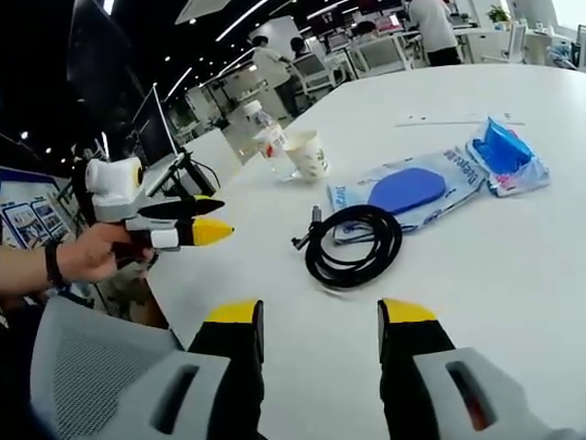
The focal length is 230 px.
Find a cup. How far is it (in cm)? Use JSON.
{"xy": [304, 149], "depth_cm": 37.6}
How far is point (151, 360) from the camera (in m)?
0.202
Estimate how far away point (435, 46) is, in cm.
175.0
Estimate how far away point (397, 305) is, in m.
0.095
